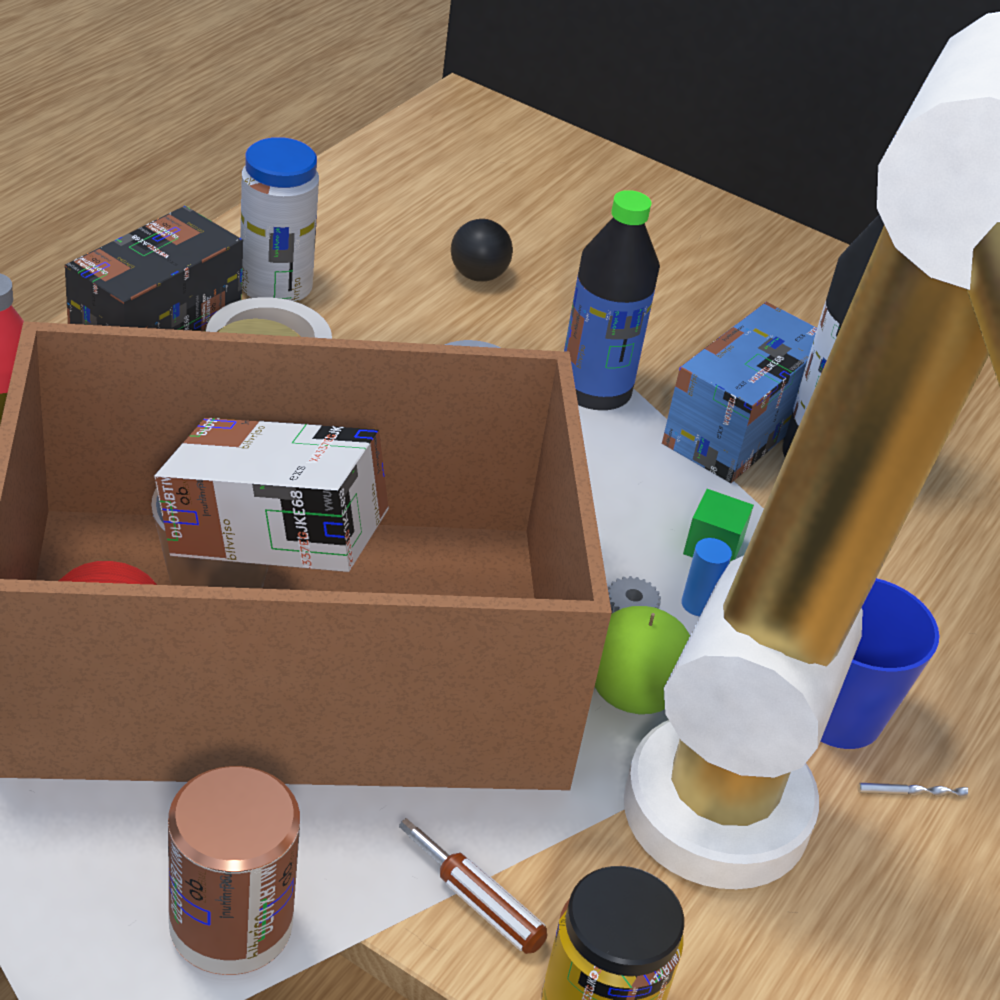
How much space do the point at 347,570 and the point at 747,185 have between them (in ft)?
2.619

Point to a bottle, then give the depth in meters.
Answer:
(612, 305), 1.408 meters

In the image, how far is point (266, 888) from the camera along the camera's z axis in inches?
38.79

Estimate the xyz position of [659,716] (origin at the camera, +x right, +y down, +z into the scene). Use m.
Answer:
(0.112, 0.152, 1.230)

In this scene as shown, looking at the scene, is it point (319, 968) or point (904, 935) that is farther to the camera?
point (319, 968)

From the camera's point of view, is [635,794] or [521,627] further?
[635,794]

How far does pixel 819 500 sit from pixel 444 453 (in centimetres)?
41.6

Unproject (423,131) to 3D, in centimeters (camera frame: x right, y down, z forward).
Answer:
(-7.8, -37.7, 178.8)

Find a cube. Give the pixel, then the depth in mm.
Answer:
[719,522], 1332 mm

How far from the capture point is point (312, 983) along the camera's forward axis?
173.8 centimetres

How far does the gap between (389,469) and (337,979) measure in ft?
2.214

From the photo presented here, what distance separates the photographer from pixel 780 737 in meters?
1.030

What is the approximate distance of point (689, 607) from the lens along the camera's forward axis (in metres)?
1.308

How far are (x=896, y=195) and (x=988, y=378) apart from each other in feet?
2.721

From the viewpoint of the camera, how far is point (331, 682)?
1.082m

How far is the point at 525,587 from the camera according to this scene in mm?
1305

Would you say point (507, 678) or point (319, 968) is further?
point (319, 968)

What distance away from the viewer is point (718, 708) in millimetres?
1036

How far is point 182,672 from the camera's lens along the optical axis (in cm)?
106.7
